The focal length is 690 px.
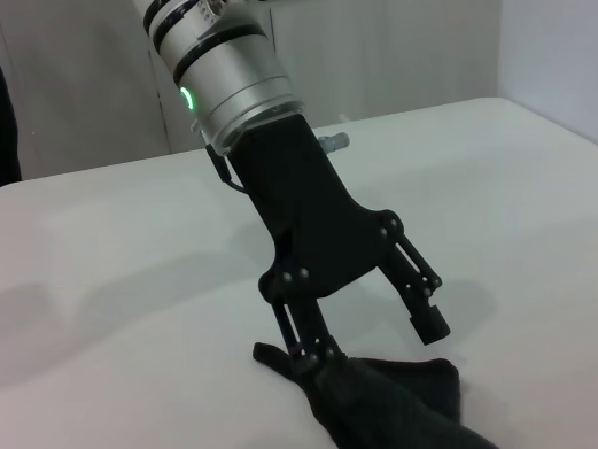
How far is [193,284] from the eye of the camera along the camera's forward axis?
20.97 inches

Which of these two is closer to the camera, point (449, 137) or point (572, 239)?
point (572, 239)

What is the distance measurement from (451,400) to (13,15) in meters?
1.433

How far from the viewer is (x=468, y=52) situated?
3.686ft

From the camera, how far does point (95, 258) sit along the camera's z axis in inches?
22.72

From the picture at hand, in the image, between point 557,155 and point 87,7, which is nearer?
point 557,155

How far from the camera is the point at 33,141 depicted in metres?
1.657

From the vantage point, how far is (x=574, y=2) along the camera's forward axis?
0.675 meters

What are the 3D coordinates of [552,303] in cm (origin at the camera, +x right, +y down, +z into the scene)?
(17.2, 5.4, 46.7)

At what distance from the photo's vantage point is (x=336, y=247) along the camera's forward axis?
336mm

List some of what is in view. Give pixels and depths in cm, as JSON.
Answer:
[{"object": "rag", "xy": [412, 436], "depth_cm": 33.9}]

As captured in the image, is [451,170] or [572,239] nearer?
[572,239]

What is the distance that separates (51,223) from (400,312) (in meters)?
0.340

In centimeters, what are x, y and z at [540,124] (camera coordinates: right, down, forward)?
(26.1, -10.8, 74.5)

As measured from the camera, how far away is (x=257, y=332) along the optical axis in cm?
47.2

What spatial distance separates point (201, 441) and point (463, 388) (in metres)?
0.152

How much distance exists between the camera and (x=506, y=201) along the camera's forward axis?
23.63 inches

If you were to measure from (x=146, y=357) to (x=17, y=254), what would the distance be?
0.198m
